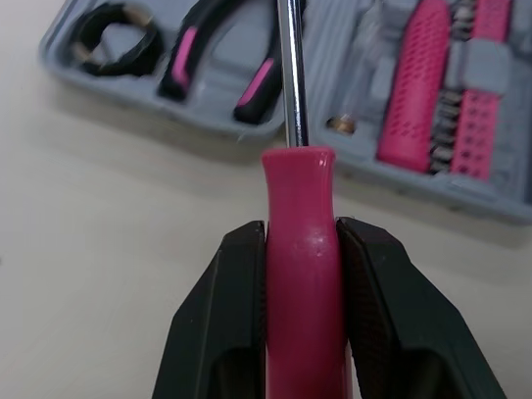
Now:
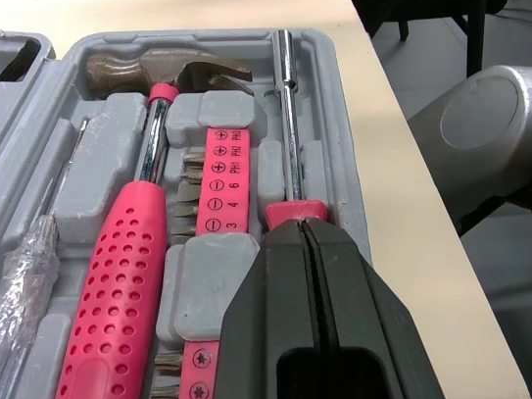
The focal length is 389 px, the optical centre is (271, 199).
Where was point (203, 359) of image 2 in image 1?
[475, 98]
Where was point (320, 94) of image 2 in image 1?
out of view
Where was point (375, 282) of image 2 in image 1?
on the gripper
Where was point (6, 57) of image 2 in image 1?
out of view
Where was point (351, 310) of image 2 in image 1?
on the gripper
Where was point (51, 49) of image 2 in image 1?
out of view
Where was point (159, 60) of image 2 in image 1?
out of view
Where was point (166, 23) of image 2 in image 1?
out of view
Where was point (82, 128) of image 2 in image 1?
out of view
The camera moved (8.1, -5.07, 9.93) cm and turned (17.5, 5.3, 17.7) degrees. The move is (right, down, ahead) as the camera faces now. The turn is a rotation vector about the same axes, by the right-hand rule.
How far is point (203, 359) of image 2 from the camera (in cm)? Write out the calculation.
Match in image 1: (475, 98)
Lens distortion: small
With the camera's turn undone = (475, 98) rotated by (-17.5, -5.3, -17.7) degrees = (404, 172)
Parallax in x = 404 − 203 = 201 px
Pixels from centre = 404 − 271 = 133 px
Depth = (focal length × move right − pixels from centre × move ahead) ÷ parallax = (389 × 8.1 − 133 × 9.93) ÷ 201 = (3150.9 − 1320.69) ÷ 201 = 1830.21 ÷ 201 = 9.1 cm
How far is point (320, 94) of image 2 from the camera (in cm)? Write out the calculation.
Match in image 1: out of view, so can't triangulate
Estimated depth ≈ 14.7 cm
